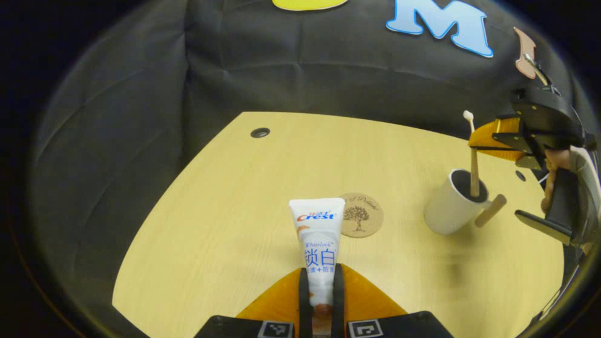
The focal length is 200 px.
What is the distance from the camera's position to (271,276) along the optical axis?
9.18 inches

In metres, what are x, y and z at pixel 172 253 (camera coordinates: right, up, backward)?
(-0.237, -0.162, -0.258)

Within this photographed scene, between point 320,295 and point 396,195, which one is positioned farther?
point 396,195

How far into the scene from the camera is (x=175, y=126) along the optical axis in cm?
77.5

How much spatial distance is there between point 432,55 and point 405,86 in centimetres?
20.5

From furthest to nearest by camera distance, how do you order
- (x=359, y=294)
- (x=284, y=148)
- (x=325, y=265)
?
1. (x=284, y=148)
2. (x=325, y=265)
3. (x=359, y=294)

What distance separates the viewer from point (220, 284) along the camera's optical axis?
0.220 metres

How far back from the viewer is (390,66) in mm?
576

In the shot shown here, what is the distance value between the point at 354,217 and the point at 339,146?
242 mm

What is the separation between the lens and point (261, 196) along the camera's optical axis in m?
0.359

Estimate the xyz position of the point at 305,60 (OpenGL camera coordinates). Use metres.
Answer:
(0.006, 0.496, -0.660)

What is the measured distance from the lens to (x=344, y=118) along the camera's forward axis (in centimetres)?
63.0

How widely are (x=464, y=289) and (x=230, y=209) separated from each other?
45.1 centimetres

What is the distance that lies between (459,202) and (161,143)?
1.025 m

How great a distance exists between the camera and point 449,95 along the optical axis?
0.544 meters

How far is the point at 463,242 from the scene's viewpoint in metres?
0.233

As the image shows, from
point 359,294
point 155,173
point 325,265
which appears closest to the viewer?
point 359,294

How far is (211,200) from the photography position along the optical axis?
0.355 m

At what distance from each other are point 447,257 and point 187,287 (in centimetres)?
43.6

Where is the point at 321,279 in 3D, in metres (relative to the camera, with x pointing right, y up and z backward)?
(0.012, -0.083, -0.108)

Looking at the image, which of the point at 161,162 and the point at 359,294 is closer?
the point at 359,294

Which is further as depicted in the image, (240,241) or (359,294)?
(240,241)

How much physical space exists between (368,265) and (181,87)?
1077 millimetres
